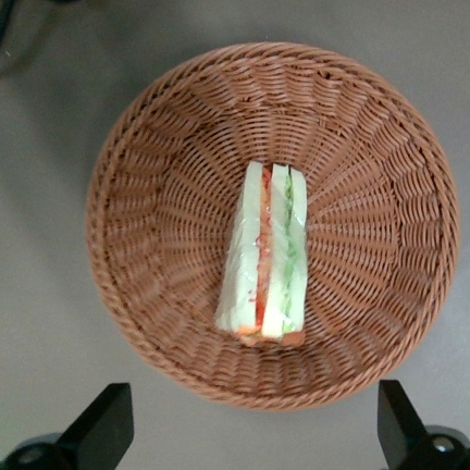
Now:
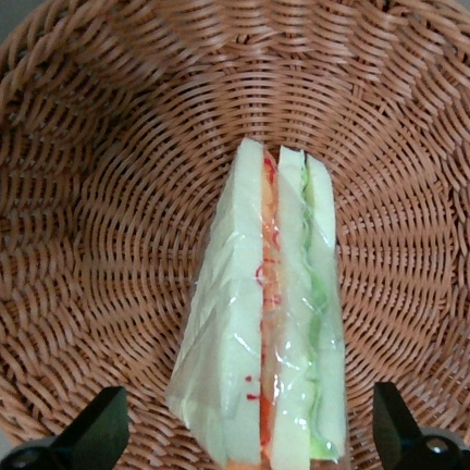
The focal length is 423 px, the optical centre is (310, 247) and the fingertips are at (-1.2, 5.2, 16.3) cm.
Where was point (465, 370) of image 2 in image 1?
[405, 300]
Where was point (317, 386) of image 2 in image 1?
[287, 297]
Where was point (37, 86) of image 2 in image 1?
[133, 144]
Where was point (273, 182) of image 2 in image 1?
[267, 187]
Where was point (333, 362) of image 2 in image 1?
[298, 286]
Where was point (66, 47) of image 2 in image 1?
[147, 122]
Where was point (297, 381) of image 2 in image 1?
[276, 294]
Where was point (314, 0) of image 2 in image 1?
[285, 75]
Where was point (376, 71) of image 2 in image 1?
[333, 109]
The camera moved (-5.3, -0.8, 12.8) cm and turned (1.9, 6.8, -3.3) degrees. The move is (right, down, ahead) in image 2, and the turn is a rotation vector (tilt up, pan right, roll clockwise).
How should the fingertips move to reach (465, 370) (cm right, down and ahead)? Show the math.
Match in image 1: (405, 300)
Lens distortion: small
Corrected for the turn = (405, 300) rotated by (-1.9, -6.8, 3.3) degrees = (350, 317)
Shift in x = 350 − 465 = -115 px
Pixels from centre = 350 − 310 = 40 px
Depth = (focal length × move right − pixels from centre × move ahead) / shift = (423 × (-5.3) − 40 × 12.8) / (-115) = (-2241.9 − 512) / (-115) = -2753.9 / (-115) = 23.9 cm
Right of the camera = (x − centre x) × depth / focal length = (465 − 310) × 23.9 / 423 = 8.8 cm
Down from the camera = (y − centre y) × depth / focal length = (370 − 247) × 23.9 / 423 = 6.9 cm
From the fingertips = (right, down, depth) − fingertips = (8.8, 6.9, 23.9) − (-1.2, 5.2, 16.3) = (10.0, 1.7, 7.6) cm
If I closed now, would that point be between the fingertips? no
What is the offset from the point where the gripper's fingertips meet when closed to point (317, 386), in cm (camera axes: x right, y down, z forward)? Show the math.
Match in image 1: (287, 297)
Lens distortion: small
Corrected for the turn = (287, 297) rotated by (-1.9, -6.8, 3.3) degrees = (233, 309)
Shift in x = 233 − 317 = -84 px
Pixels from centre = 233 − 310 = -77 px
Depth = (focal length × move right − pixels from centre × move ahead) / shift = (423 × (-5.3) − (-77) × 12.8) / (-84) = (-2241.9 − (-985.6)) / (-84) = -1256.3 / (-84) = 15.0 cm
Right of the camera = (x − centre x) × depth / focal length = (317 − 310) × 15.0 / 423 = 0.2 cm
Down from the camera = (y − centre y) × depth / focal length = (386 − 247) × 15.0 / 423 = 4.9 cm
From the fingertips = (right, down, depth) − fingertips = (0.2, 4.9, 15.0) − (-1.2, 5.2, 16.3) = (1.4, -0.3, -1.3) cm
If I closed now, would that point be between the fingertips? yes
